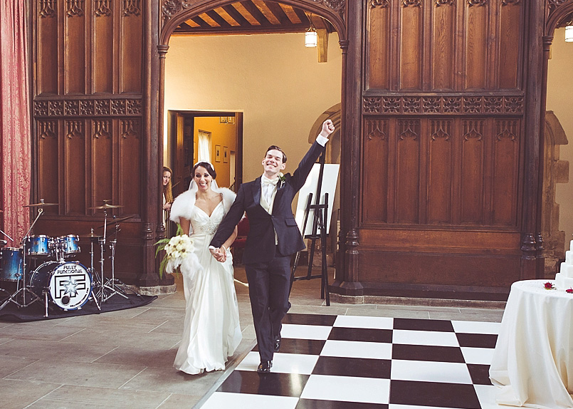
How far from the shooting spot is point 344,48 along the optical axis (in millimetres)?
7236

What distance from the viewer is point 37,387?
4.20m

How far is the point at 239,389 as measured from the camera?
415 cm

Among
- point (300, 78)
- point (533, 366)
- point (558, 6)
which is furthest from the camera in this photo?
point (300, 78)

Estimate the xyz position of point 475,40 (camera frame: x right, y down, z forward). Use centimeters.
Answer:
(212, -185, 698)

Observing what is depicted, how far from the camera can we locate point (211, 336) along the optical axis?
458 cm

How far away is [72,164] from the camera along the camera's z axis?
7850 mm

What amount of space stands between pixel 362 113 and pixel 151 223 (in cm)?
285

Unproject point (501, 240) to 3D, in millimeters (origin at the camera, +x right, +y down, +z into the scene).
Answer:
(2410, 403, 6981)

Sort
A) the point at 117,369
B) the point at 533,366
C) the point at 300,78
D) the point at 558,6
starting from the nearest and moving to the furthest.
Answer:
the point at 533,366 < the point at 117,369 < the point at 558,6 < the point at 300,78

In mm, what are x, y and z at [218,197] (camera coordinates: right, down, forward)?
(-516, -58, 4803)

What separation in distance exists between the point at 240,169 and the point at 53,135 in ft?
11.7

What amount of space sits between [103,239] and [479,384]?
4.54m

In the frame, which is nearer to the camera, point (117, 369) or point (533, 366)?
point (533, 366)

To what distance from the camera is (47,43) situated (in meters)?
7.87

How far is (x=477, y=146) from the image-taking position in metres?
7.02

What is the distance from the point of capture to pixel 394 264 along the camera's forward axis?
714 cm

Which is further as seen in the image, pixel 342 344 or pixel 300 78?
pixel 300 78

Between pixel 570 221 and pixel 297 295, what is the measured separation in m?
4.74

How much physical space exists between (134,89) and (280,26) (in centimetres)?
332

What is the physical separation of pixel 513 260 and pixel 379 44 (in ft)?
9.41

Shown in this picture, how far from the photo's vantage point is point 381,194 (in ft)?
23.7
